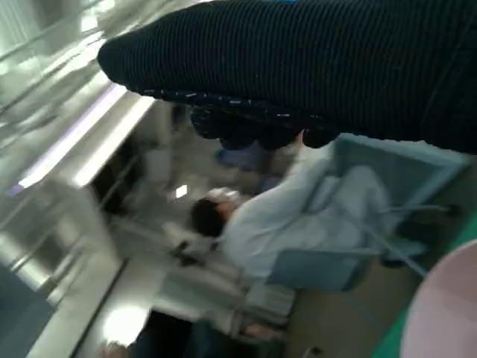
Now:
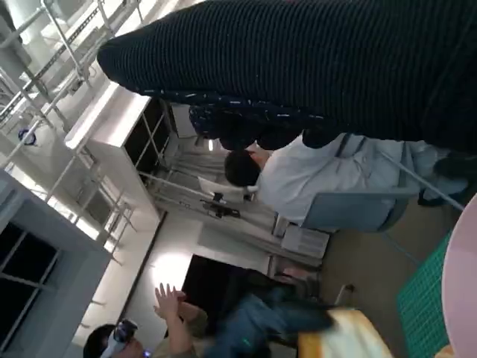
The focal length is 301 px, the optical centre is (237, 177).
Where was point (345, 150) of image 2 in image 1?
[311, 206]
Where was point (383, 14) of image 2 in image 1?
on the gripper
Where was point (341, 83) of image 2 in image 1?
on the gripper
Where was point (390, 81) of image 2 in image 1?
on the gripper
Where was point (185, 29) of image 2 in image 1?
on the gripper
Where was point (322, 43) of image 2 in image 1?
on the gripper
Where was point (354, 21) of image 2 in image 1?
on the gripper
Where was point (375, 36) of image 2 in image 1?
on the gripper
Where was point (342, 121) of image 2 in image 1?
on the gripper
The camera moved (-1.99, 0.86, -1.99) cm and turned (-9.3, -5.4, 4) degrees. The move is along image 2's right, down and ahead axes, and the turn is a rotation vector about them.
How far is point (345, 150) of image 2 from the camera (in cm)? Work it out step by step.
Same point in image 1: (311, 206)
Lens distortion: small
Corrected for the turn = (311, 206) rotated by (9.3, 5.4, -4) degrees = (342, 151)
Shift in x = 342 - 345 = -3 px, too small to triangulate
Depth: about 115.5 cm
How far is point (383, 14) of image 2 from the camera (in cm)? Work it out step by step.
Same point in image 1: it moves with the camera, so can't triangulate
Depth: about 6.2 cm
